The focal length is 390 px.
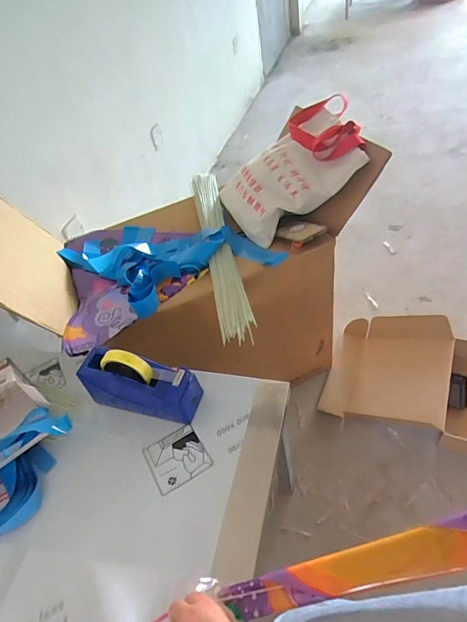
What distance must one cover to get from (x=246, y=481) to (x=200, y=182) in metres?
0.836

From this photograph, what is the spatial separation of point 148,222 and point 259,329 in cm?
42.7

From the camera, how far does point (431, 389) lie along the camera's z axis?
1.076 metres

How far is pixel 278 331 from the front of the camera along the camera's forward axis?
1.041 meters

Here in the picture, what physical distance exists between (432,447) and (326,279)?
51.6 centimetres

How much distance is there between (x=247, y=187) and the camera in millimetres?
915

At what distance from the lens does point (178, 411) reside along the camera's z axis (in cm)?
65.5

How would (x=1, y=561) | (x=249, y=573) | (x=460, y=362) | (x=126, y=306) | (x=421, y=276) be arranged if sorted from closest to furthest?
(x=249, y=573), (x=1, y=561), (x=126, y=306), (x=460, y=362), (x=421, y=276)

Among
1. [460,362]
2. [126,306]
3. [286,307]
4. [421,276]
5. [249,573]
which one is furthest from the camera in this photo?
[421,276]

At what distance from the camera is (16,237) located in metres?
0.867

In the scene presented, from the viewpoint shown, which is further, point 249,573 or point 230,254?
point 230,254

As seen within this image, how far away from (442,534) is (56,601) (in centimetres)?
49.9

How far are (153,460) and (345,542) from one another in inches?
22.68

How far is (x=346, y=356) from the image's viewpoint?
4.037 ft

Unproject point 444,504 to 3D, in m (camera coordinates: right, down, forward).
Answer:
(0.515, 0.471, 0.944)

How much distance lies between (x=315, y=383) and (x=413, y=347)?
30.5 cm

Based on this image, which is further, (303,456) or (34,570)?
(303,456)

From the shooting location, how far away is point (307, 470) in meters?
1.007

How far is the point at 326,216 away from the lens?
0.903 meters

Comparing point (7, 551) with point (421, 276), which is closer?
point (7, 551)

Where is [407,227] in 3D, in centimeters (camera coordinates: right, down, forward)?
(70.5, -33.8, 156.9)

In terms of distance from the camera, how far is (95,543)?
55.1 centimetres

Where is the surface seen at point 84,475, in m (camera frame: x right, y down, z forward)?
(-0.245, 0.271, 0.638)
